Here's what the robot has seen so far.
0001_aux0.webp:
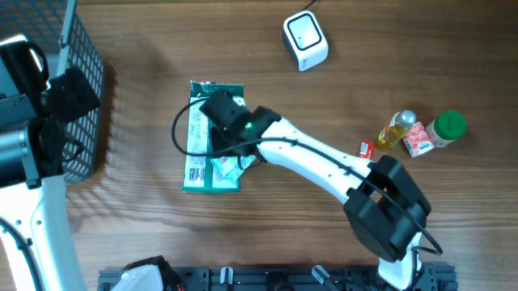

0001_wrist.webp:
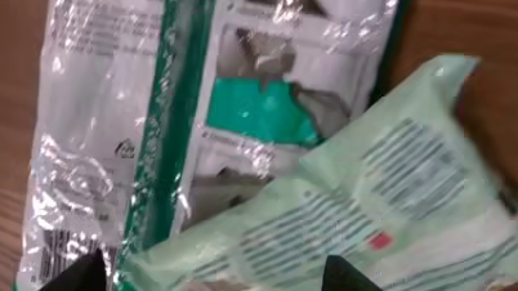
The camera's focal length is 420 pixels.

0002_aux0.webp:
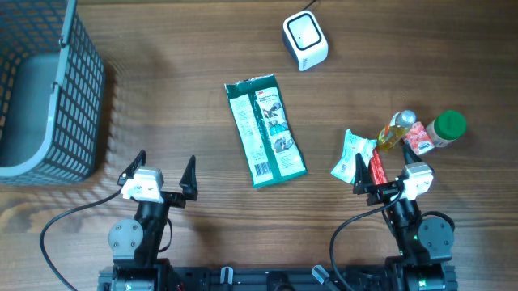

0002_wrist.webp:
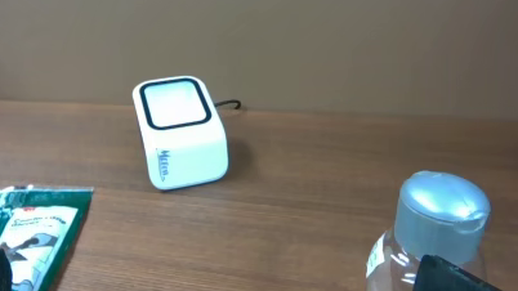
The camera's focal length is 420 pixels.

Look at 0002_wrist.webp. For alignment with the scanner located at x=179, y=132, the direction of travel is left.
